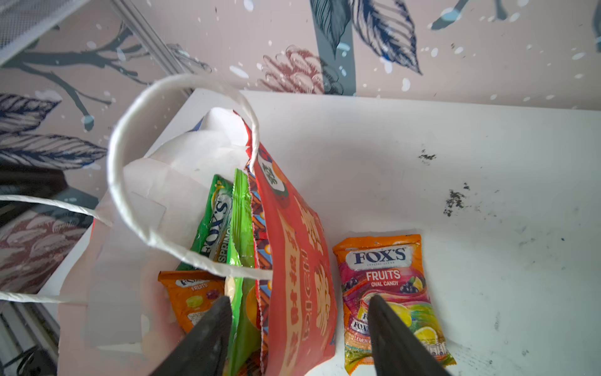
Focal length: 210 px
What's the horizontal direction, as seen in this image, that the green packet at column 211, row 239 should be moved to line up with the gripper?
A) left
B) right
B)
Would moving right or moving left take the gripper away from the orange candy pack at column 380, row 268?
A) left
B) right
A)
Quick check: is the large red packet at column 297, row 298 more than 2.7 cm away from the fingertips on the gripper, as the crow flies?
A) Yes
B) No
A)
